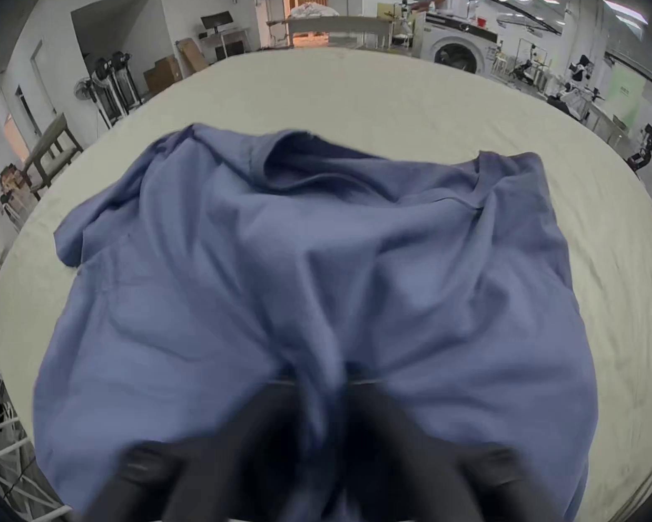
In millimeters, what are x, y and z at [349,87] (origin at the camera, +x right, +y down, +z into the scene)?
(43, -313, 351)

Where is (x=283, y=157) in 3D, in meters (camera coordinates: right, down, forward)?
(-0.040, -0.098, 0.208)

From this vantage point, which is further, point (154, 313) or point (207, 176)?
point (207, 176)

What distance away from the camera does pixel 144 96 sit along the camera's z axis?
3.120m

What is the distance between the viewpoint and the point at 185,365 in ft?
0.491

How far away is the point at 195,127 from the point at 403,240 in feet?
0.850

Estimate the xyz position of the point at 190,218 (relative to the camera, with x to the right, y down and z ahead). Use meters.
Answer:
(-0.126, -0.040, 0.193)

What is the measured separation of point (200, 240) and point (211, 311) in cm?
6.4

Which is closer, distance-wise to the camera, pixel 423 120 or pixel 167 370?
pixel 167 370

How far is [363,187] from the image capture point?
198mm

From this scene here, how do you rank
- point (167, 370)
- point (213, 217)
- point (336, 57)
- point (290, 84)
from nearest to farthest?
point (167, 370), point (213, 217), point (290, 84), point (336, 57)

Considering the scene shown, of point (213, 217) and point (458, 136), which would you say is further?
point (458, 136)

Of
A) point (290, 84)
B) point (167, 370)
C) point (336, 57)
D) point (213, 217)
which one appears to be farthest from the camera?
point (336, 57)

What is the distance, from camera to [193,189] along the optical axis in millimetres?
202

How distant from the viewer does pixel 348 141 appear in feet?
0.769

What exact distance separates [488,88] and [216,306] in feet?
2.765

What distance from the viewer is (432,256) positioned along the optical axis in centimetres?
17.8

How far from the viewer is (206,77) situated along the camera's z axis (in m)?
0.508

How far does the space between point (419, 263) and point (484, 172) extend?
15.9cm

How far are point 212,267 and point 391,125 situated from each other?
0.859 feet

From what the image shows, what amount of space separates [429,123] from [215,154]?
0.273 meters

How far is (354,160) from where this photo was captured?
202 mm

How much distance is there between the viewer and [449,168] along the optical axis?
0.212 m
